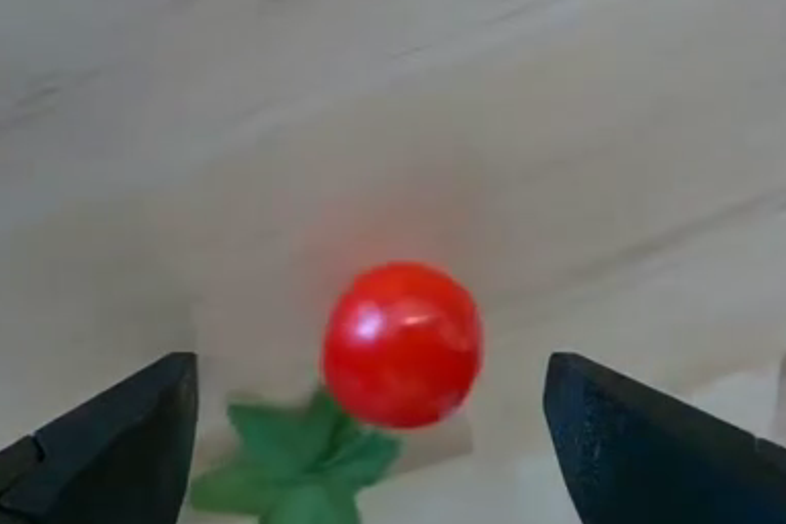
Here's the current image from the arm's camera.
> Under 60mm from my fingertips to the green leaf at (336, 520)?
Yes.
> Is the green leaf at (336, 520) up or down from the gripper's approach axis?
It's down in the gripper's frame.
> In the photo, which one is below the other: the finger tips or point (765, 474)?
In the photo, point (765, 474) is below the finger tips.
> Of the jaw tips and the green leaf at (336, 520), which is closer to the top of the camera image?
The jaw tips are nearer the top of the camera image than the green leaf at (336, 520).
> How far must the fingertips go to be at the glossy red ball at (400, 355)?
That's about 0.6in.
